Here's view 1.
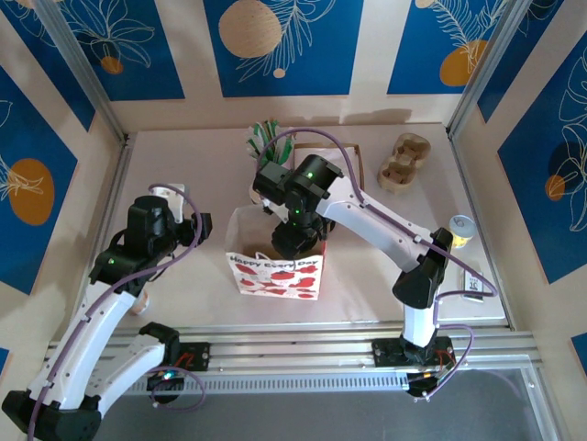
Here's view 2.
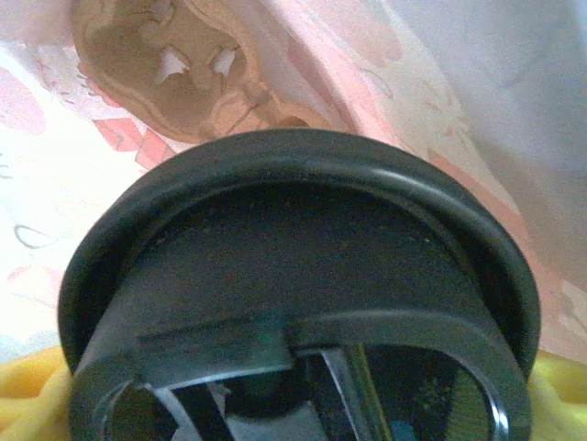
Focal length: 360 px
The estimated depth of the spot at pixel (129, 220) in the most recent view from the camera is 5.9 centimeters.
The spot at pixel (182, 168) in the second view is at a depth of 5.9 centimeters.
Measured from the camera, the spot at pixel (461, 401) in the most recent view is 7.1 centimeters away.
